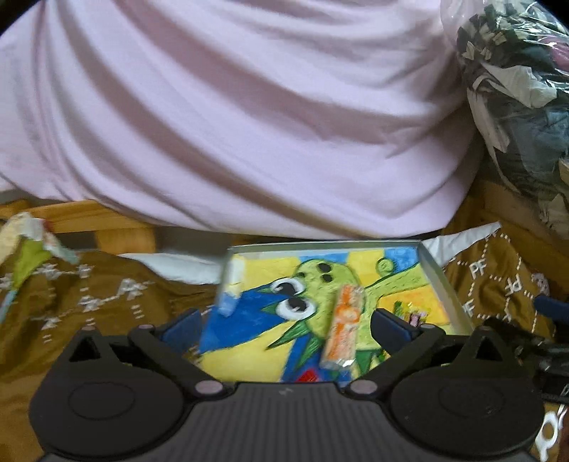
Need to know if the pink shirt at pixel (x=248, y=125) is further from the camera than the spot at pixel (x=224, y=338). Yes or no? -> yes
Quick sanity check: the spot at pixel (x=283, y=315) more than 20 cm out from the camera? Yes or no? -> yes
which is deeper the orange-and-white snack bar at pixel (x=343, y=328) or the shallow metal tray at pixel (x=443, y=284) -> the shallow metal tray
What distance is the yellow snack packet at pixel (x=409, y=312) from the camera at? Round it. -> 35 cm
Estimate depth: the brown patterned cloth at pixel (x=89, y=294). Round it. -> 30 cm
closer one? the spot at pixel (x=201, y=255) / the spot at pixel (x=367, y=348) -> the spot at pixel (x=367, y=348)
